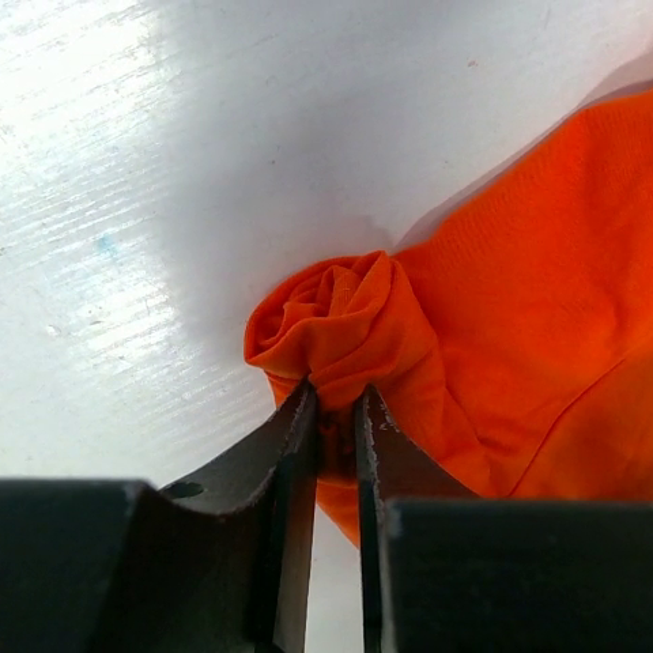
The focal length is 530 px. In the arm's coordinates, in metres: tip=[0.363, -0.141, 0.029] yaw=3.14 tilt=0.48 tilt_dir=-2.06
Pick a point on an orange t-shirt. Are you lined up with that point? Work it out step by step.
Orange t-shirt: pixel (588, 339)
Spot straight below the gripper: (340, 393)
Error right in the image ~ 0.079 m
Error up in the image ~ 0.007 m
Image right, in the arm's axes = (cos(yaw), sin(yaw)) = (cos(3.14), sin(3.14)) = (-1.000, 0.002)
Image up, in the arm's axes = (-sin(yaw), cos(yaw)) = (-0.002, -1.000)
Move = error right * image right + error up * image up = 0.079 * (-1.000, 0.002) + 0.007 * (-0.002, -1.000) = (-0.079, -0.007) m
New position = tip + move = (0.363, -0.141) + (-0.079, -0.007) = (0.284, -0.148) m
Distance to move = sqrt((-0.079)**2 + (-0.007)**2) = 0.079 m
Lined up (within 0.02 m)? 0.079 >= 0.02, so no
